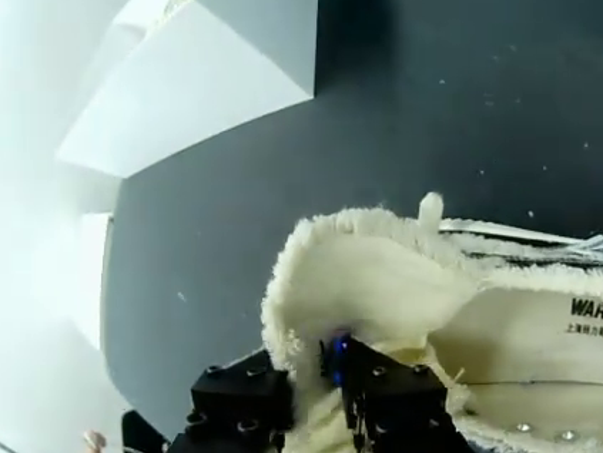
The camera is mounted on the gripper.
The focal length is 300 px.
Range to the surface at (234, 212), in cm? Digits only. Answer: 28.1
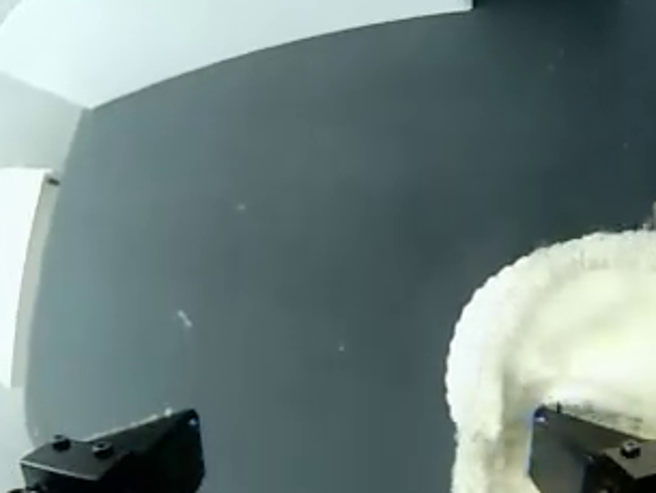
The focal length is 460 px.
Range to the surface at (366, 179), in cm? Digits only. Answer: 22.1
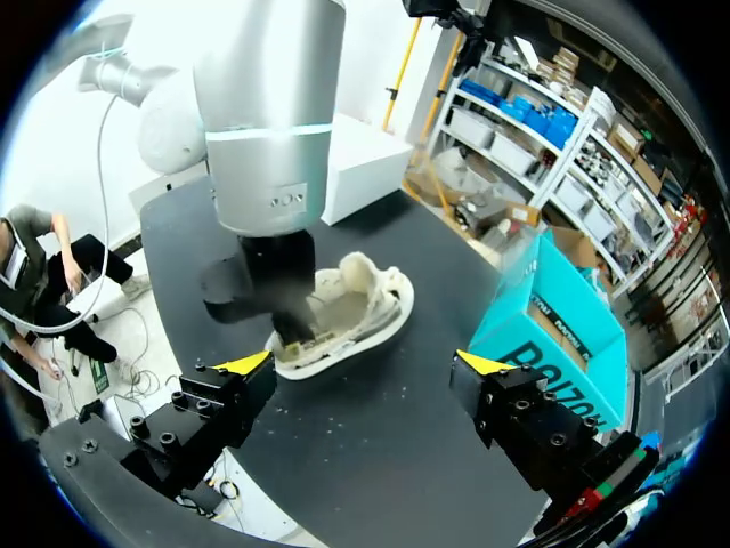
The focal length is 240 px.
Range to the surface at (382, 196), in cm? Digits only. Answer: 64.3
